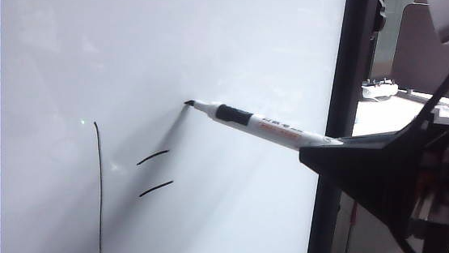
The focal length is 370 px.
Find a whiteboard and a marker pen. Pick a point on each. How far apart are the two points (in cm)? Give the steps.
Whiteboard: at (114, 54), depth ≈ 24.1 cm
Marker pen: at (257, 125), depth ≈ 26.1 cm
Offset in the image plane ≈ 10.3 cm
Depth offset = 26.1 - 24.1 = 2.0 cm
Straight-line distance = sqrt(offset in the image plane^2 + depth offset^2) = sqrt(10.3^2 + 2.0^2) = 10.5 cm
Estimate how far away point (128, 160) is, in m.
0.275
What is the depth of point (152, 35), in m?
0.254
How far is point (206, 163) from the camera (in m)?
0.331
